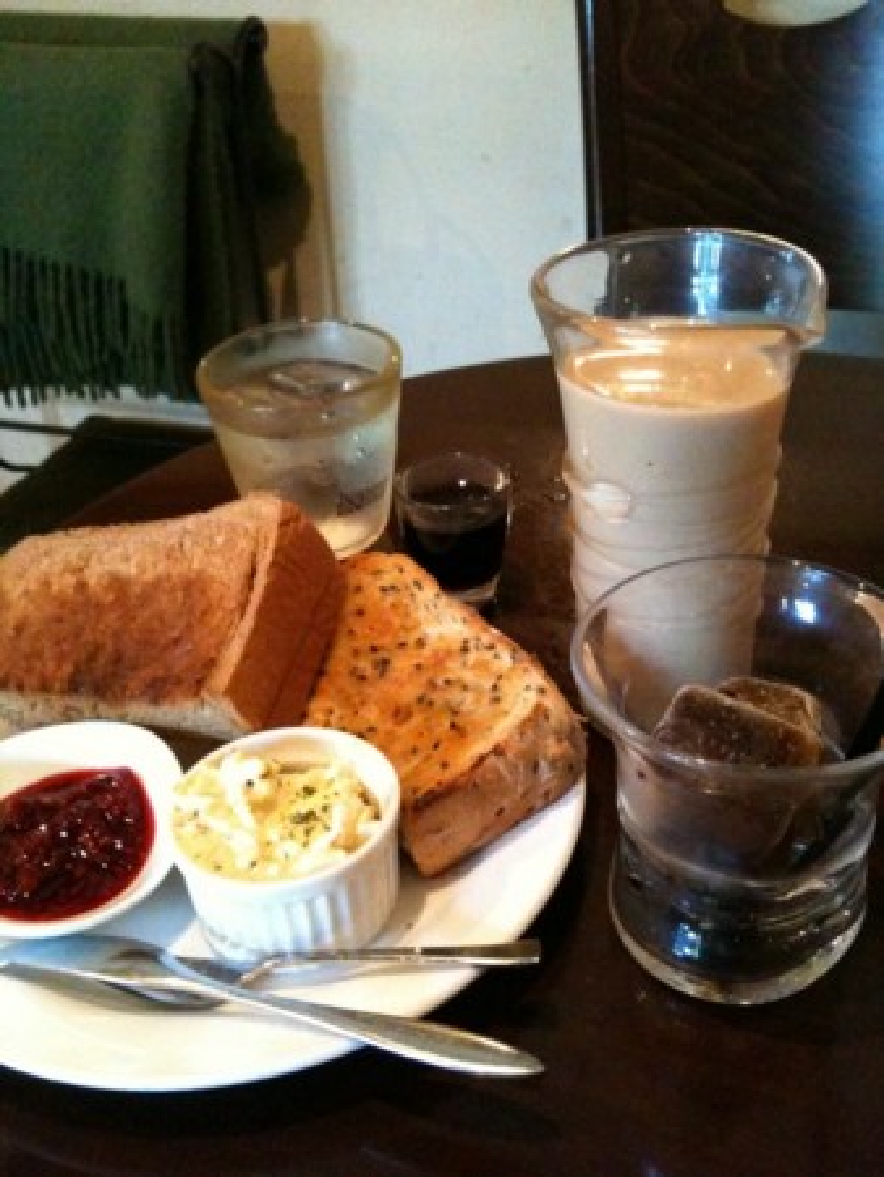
I want to know how far the white ceramic ramekin is from the camera. In cm, please. Round it. Return JSON. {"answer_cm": 55}
Tell me the distance between the camera and the glass of iced coffee located at 673,391. In cm, please. Round it. Return JSON. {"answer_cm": 62}
Is the distance from the camera to the spot at pixel 90,893 smaller than the distance from the camera to the spot at pixel 861,469? Return JSON. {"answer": true}
Compute the norm of the vector from the toasted bread slice located at 445,710 to the glass of iced coffee located at 673,391. In cm, please. Round it. Return JSON. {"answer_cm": 12}
What distance separates the toasted bread slice located at 445,710 from the camera? In cm, please. Round it. Return JSON. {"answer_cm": 63}
I need the actual distance from the spot at pixel 861,469 to the white ceramic ramekin located at 307,895, not the on-screen one. In cm, please. Round it. Return JSON. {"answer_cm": 33}
